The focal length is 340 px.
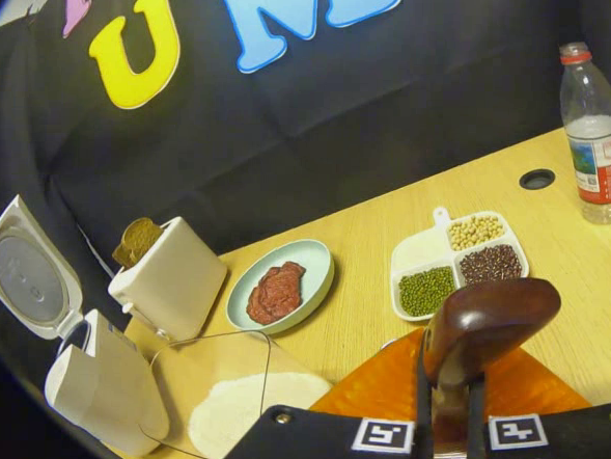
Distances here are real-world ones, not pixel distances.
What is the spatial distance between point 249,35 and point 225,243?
58.4 cm

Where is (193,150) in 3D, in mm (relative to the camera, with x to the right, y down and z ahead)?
(-290, -199, 772)

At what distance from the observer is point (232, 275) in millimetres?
688

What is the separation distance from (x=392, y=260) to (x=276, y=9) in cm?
57.0

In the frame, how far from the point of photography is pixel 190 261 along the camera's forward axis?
0.612 metres

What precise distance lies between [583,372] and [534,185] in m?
0.320

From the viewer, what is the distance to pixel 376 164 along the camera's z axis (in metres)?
0.658

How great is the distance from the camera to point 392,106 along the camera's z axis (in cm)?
57.7

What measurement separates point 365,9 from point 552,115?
1.454 feet

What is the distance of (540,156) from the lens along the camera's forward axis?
0.424 meters

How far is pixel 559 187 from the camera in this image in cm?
34.1

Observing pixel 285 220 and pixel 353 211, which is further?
pixel 285 220

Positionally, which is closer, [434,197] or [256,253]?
[434,197]

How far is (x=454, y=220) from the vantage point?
1.342 ft

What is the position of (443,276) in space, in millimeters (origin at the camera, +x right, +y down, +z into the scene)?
(148, 62, 343)

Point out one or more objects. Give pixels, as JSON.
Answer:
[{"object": "wooden spoon", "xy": [484, 323]}]

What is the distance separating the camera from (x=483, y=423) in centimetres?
6.9

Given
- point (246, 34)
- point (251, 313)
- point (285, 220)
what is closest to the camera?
point (251, 313)
